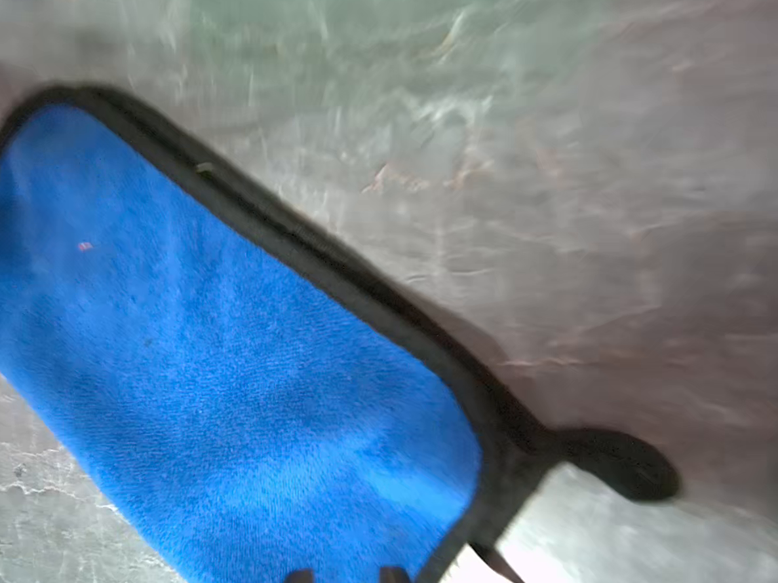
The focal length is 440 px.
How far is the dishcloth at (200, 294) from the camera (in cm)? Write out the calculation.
Physical span ≈ 29.5 cm
Opposite edges: (14, 107), (458, 553)
Span in the image = √((458 - 14)² + (553 - 107)²) = 629 px
Distance from the camera = focal length · physical span / span in the image = 440 · 29.5 / 629 = 20.6 cm
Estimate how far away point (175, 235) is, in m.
0.202
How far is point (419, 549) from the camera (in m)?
0.168
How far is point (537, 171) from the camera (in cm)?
15.8
